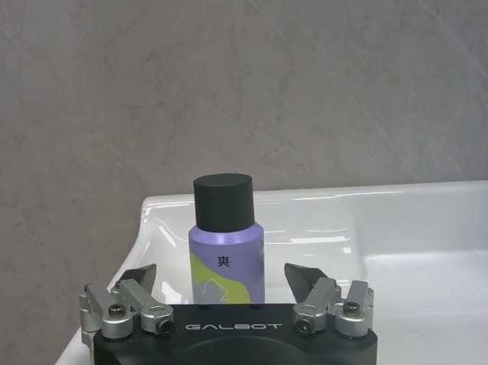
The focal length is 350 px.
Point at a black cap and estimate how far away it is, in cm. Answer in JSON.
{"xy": [223, 195], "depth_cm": 18.5}
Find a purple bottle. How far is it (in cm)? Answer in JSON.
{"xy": [227, 238], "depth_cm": 18.9}
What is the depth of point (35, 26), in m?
0.351
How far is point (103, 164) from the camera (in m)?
0.382
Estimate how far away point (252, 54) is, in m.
0.344
